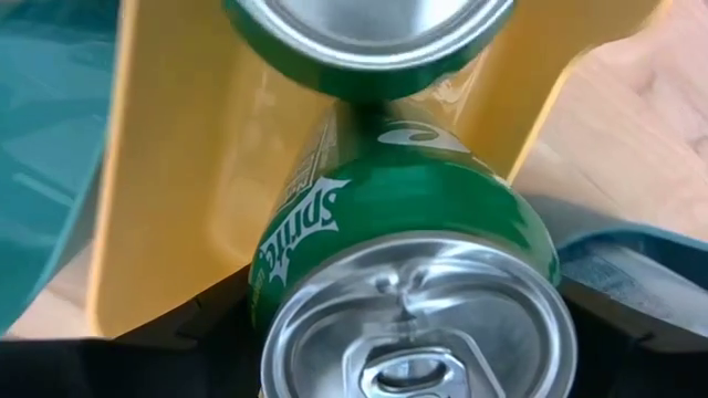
Depth to the surface at (x=79, y=129), please. Give it in centimetres. Answer in a sentence.
The distance between the lens and the surface at (x=79, y=129) is 17.3 cm.
Tell me which of the surface at (x=51, y=22) and the surface at (x=143, y=237) is more distant from the lens. Answer in a sentence.
Of the surface at (x=51, y=22) and the surface at (x=143, y=237), the camera is farther from the surface at (x=51, y=22).
How far would I have to move to get from the surface at (x=51, y=22) to the surface at (x=220, y=53) in a straight line? Give it in centimetres. Answer in a sentence.
Measured in 3D, the distance from the surface at (x=51, y=22) to the surface at (x=220, y=53) is 8.8 cm.
How do the surface at (x=220, y=53) and the surface at (x=314, y=173) compare, which is closer to the camera? Answer in a sentence.
Between the surface at (x=220, y=53) and the surface at (x=314, y=173), the one more in the foreground is the surface at (x=314, y=173).
distance from camera to the surface at (x=323, y=346)? Give it in centimetres. Answer in a sentence.
Seen from the camera, the surface at (x=323, y=346) lies at a depth of 6.1 cm.
